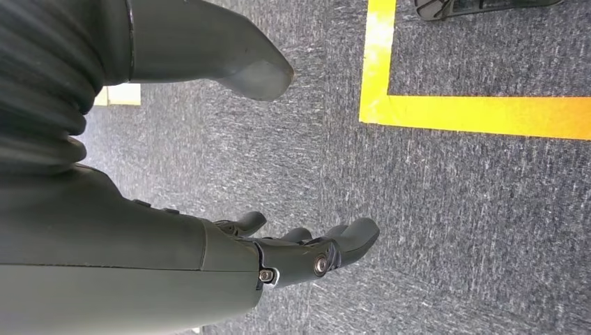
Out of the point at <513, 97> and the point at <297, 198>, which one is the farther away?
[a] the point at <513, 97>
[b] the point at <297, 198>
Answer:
[b]
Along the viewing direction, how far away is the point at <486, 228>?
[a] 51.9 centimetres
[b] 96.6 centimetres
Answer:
[a]
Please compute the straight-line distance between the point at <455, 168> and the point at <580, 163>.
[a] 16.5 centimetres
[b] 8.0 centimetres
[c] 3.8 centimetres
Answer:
[a]
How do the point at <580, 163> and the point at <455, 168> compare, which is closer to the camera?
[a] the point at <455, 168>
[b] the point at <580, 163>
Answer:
[b]
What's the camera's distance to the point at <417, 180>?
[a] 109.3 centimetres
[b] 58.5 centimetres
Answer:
[b]
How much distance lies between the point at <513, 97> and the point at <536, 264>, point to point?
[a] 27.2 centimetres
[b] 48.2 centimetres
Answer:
[a]
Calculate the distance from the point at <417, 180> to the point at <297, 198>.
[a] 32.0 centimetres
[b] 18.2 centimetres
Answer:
[a]
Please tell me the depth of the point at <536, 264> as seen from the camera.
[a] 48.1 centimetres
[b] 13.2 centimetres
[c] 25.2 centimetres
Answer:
[a]
